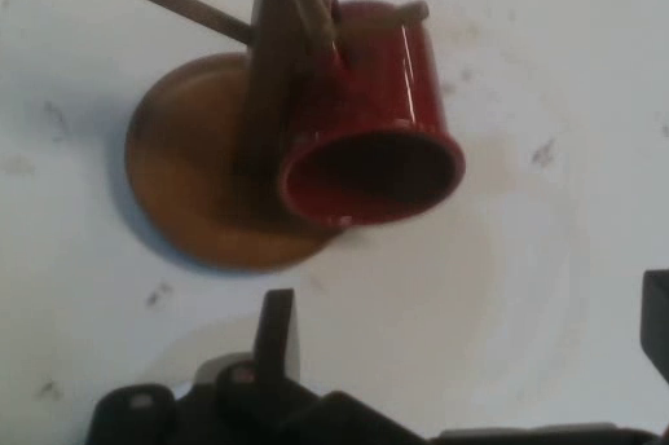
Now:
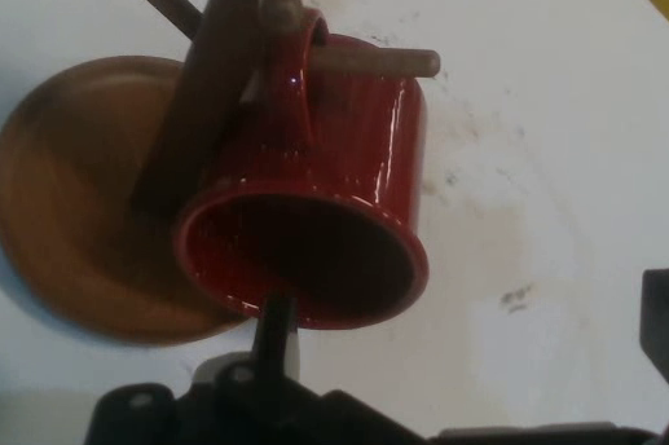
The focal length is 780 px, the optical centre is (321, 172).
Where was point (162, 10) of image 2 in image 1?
[225, 33]
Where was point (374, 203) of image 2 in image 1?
[411, 121]
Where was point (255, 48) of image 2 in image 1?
[299, 41]
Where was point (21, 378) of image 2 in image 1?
[201, 316]
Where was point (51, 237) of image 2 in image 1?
[185, 213]
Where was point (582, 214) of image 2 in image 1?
[580, 69]
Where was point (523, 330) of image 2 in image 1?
[555, 176]
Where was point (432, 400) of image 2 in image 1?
[498, 248]
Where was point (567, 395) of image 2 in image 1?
[602, 215]
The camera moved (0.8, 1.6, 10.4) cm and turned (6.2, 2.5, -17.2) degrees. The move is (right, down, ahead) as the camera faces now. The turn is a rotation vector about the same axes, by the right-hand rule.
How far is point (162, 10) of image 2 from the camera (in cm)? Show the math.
In image 1: (225, 33)
Lens distortion: small
With the camera's turn undone = (225, 33) rotated by (-6.2, -2.5, 17.2) degrees = (225, 90)
Disparity in y = 90 - 10 = 80 px
Pixels from centre = 90 - 172 = -82 px
Depth = (focal length × move down - pixels from centre × move ahead) / disparity = (780 × 1.6 - (-82) × 10.4) / 80 = (1248 - (-852.8)) / 80 = 2100.8 / 80 = 26.3 cm
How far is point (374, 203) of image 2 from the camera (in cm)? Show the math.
In image 1: (411, 121)
Lens distortion: small
With the camera's turn undone = (411, 121) rotated by (-6.2, -2.5, 17.2) degrees = (376, 228)
Disparity in y = 228 - 203 = 25 px
Pixels from centre = 228 - 172 = 56 px
Depth = (focal length × move down - pixels from centre × move ahead) / disparity = (780 × 1.6 - 56 × 10.4) / 25 = (1248 - 582.4) / 25 = 665.6 / 25 = 26.6 cm
